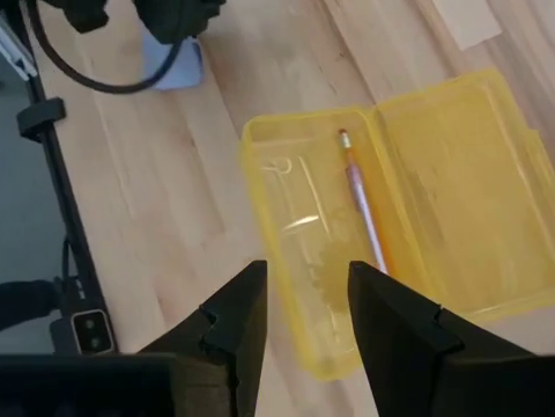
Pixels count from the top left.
- need distance point column 419, row 363 to point column 334, row 386
Give it in centimetres. Return JSON.
- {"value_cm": 30.6}
- Measure the straight-line distance from point column 242, row 155 to point column 175, row 188. Give it in centimetres. Return JSON.
- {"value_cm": 7.9}
- Determine whether point column 261, row 313 or point column 175, row 188 is closer to the camera. Return JSON.
- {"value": "point column 261, row 313"}
- Length of the straight line joining point column 482, row 101 and point column 201, row 143, in centimetres? Return JSON.
- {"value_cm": 27.9}
- farther from camera: point column 334, row 386 or point column 201, row 143? Return JSON.
- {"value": "point column 201, row 143"}
